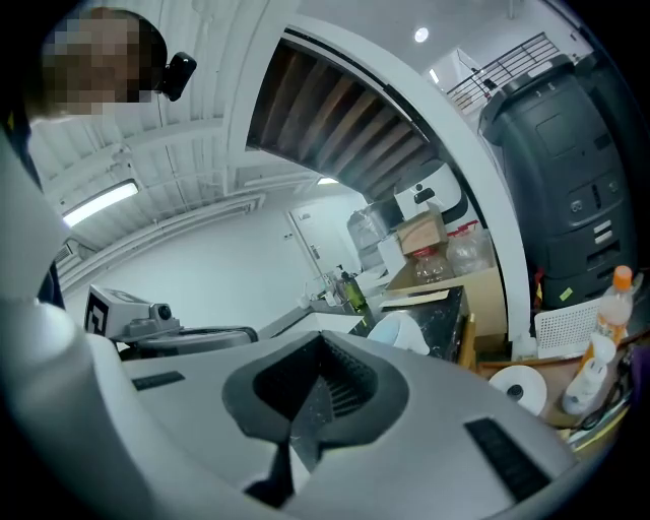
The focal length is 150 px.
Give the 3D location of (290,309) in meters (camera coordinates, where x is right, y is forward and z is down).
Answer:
(-0.623, 2.725, 0.987)

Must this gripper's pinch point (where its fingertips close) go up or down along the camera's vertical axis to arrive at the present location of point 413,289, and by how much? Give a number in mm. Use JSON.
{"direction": "down", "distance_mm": 108}

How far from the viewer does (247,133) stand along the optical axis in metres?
1.318

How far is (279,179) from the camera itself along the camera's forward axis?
2.467 metres

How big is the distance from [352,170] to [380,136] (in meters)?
0.653

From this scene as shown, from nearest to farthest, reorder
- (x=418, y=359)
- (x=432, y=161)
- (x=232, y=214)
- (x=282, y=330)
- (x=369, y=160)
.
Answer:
(x=418, y=359)
(x=282, y=330)
(x=432, y=161)
(x=369, y=160)
(x=232, y=214)

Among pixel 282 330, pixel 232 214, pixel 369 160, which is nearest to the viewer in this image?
pixel 282 330

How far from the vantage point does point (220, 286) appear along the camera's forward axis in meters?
2.288

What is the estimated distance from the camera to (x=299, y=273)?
9.787ft

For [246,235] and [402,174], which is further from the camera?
[246,235]

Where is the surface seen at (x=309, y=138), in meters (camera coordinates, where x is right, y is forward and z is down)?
(-0.188, 1.606, -1.435)

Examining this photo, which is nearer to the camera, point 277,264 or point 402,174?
point 402,174

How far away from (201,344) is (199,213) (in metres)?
2.822

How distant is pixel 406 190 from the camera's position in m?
1.121

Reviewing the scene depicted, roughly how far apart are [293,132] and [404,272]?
6.236 feet

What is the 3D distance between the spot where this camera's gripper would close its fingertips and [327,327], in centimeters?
52.0

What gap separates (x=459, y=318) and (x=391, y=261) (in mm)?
935

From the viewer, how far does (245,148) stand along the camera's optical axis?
1.534 metres

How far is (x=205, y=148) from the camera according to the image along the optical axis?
136.0 cm

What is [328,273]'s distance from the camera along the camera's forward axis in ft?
2.354

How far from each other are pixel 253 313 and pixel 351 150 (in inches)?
114.51

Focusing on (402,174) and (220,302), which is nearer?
(402,174)

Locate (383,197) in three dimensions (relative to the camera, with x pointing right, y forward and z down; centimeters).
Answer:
(100.3, 243.6, -100.0)

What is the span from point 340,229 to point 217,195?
271.6 centimetres

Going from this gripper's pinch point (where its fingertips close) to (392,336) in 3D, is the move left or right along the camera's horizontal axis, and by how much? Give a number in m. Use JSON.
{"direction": "right", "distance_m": 0.126}

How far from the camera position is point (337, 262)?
3.450 metres

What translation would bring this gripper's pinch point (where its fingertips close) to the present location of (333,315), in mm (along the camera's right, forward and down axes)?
(47, 554, 213)
